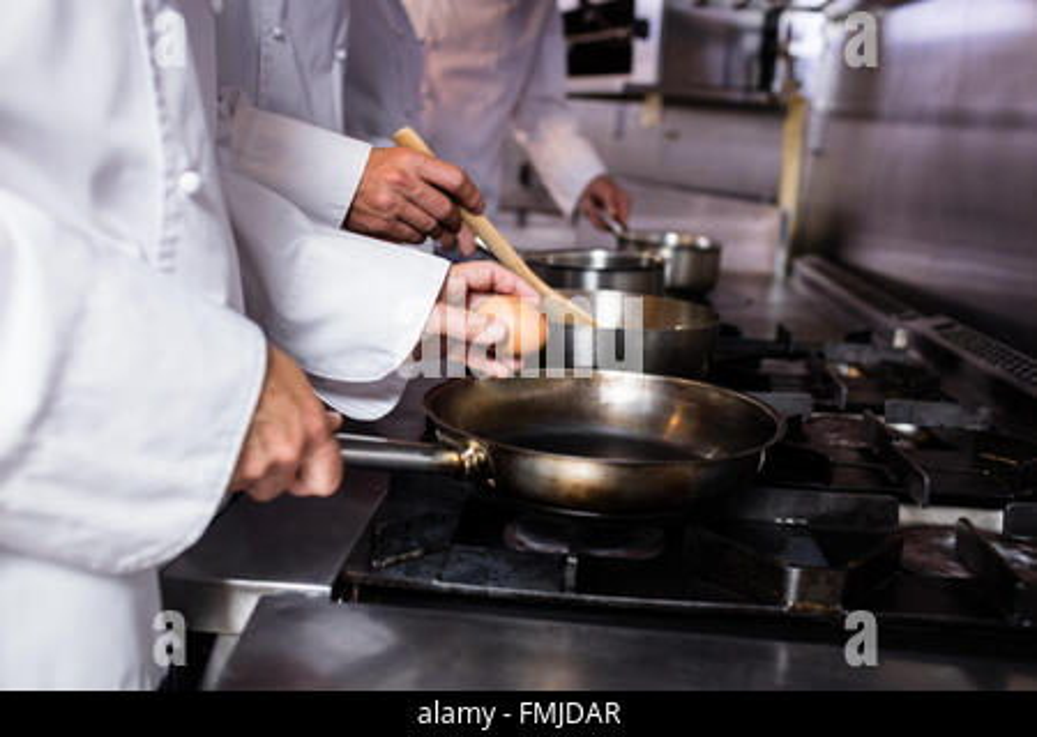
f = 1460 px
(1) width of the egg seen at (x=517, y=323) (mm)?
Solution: 40 mm.
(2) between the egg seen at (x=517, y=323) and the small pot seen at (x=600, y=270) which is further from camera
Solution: The small pot.
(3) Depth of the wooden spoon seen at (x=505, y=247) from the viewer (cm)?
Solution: 135.6 cm.
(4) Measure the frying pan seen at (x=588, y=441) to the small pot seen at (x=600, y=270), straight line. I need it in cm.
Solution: 43.9 cm.
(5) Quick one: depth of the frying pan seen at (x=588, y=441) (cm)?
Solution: 109.3 cm.
